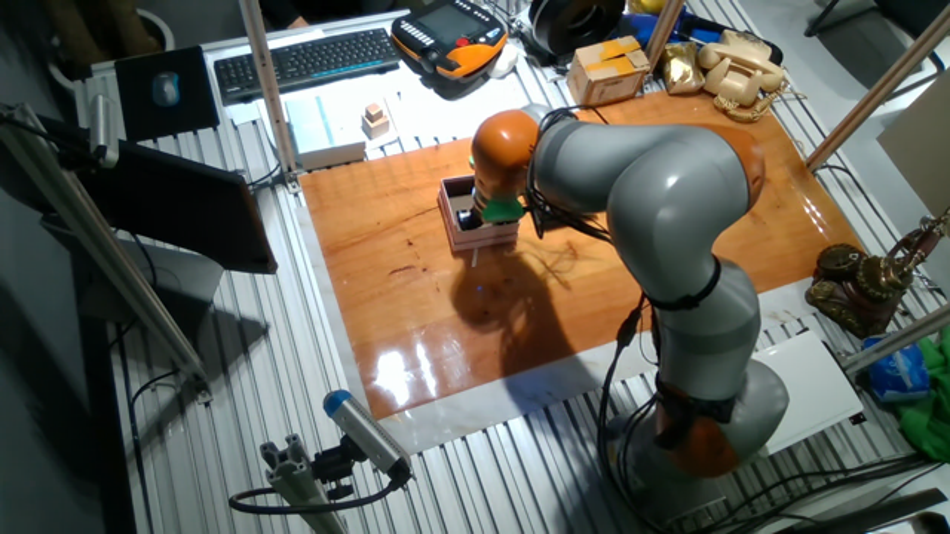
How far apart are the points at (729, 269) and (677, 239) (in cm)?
12.4
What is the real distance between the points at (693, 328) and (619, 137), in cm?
27.6
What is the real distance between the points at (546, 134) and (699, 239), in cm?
30.8
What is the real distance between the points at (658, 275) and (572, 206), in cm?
20.5
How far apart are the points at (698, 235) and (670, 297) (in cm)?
9.9
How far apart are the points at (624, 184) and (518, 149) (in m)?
0.306
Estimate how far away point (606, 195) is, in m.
0.940
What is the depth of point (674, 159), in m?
0.798
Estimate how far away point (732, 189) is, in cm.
78.9
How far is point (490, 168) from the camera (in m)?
1.117
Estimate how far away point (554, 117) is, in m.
1.129
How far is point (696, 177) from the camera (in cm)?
77.9
